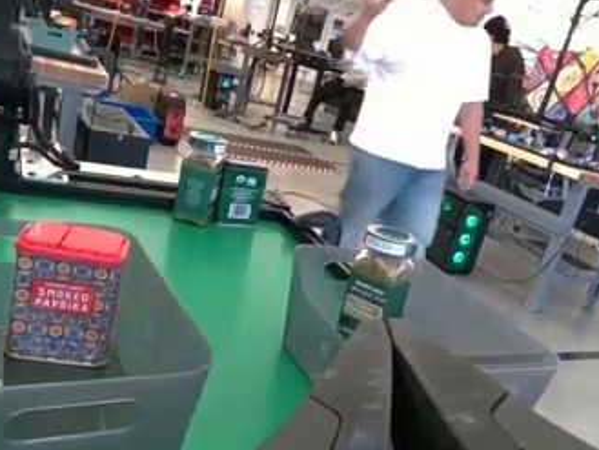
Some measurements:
To get the red spice box @ <71, 255> more centred, should the arm rotate the camera a bit left?
yes
Suppose the picture is rotated 270 degrees clockwise. Is the red spice box @ <71, 255> then in the bottom or top half?
bottom
